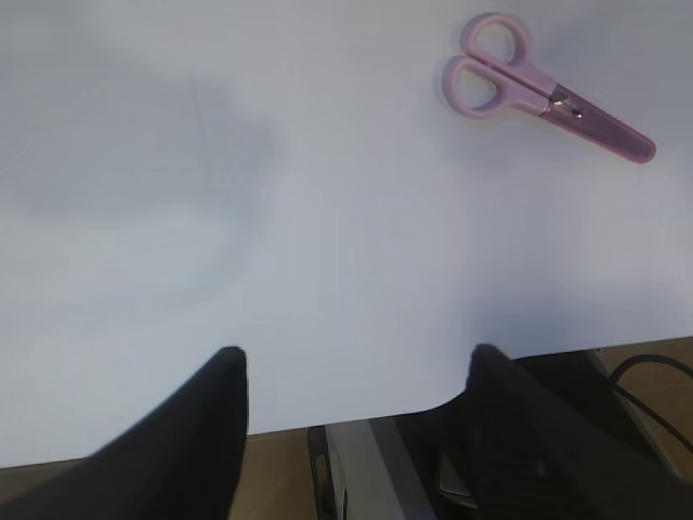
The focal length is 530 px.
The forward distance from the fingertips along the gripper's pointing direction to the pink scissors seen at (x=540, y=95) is 19 centimeters.
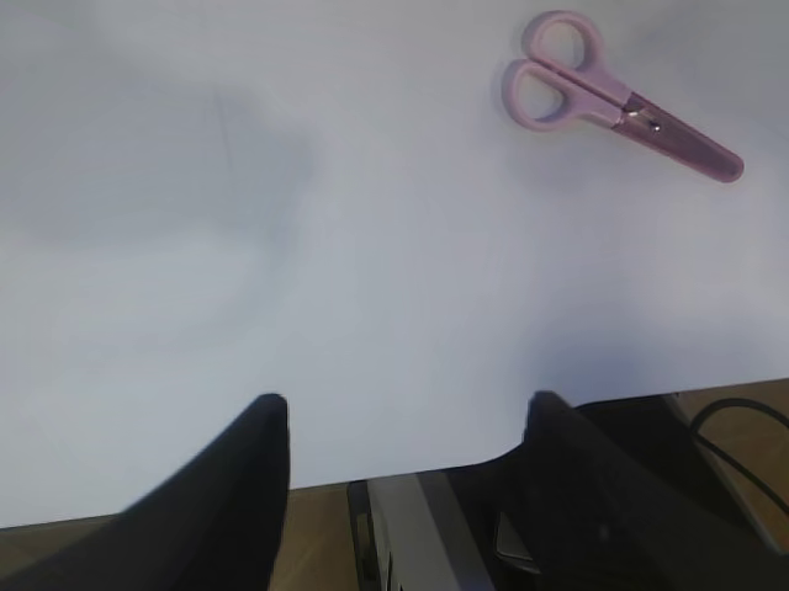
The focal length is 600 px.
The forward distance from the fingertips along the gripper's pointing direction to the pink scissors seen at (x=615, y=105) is 19 centimeters.
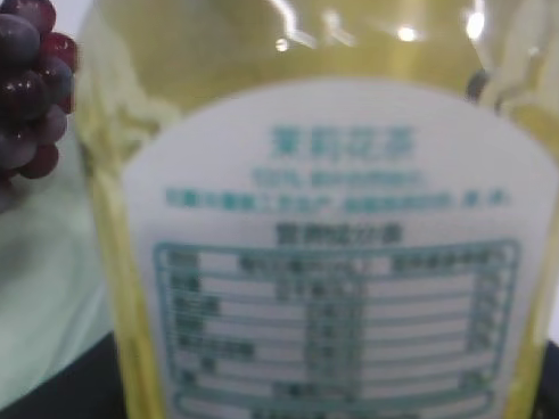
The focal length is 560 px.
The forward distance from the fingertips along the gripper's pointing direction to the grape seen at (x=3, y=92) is 10 centimeters.
